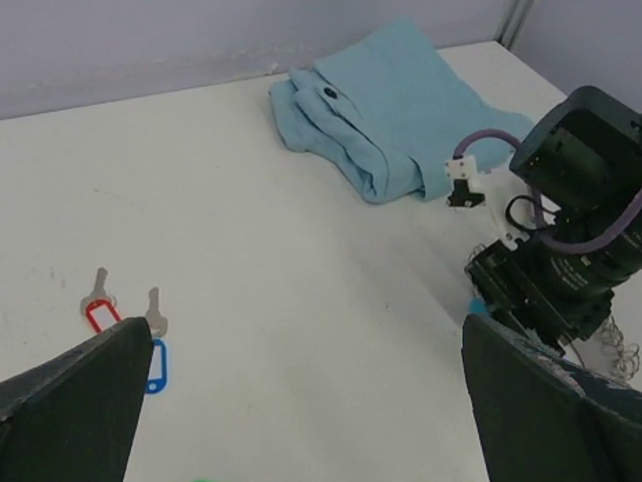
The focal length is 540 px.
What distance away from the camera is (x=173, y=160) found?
0.599m

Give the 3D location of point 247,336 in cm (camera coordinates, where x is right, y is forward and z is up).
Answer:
(-6.4, 46.5, -8.3)

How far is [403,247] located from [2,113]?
47.7 centimetres

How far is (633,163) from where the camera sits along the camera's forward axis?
0.327 meters

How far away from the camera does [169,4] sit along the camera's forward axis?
0.629 metres

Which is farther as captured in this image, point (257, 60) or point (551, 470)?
point (257, 60)

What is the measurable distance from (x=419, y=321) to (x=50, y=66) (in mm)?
494

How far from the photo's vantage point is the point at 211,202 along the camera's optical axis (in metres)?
0.565

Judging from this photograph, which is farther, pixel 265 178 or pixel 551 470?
pixel 265 178

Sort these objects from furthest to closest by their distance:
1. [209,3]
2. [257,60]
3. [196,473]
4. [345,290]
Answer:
1. [257,60]
2. [209,3]
3. [345,290]
4. [196,473]

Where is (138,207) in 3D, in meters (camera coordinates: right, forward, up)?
(-0.185, 0.544, 0.033)

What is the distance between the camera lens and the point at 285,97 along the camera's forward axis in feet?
2.155

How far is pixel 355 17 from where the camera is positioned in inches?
30.86

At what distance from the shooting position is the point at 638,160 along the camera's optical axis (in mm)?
326

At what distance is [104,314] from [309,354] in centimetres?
17.8

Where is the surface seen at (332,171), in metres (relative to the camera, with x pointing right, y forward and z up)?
(0.013, 0.631, 0.080)

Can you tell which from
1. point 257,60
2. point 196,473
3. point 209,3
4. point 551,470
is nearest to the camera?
point 551,470

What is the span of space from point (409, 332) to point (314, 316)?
8.9 cm

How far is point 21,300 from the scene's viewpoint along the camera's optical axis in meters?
0.451

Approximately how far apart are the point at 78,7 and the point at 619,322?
0.658 m

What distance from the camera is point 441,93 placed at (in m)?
0.684

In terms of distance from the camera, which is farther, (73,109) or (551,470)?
(73,109)

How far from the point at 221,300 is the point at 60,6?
364 mm
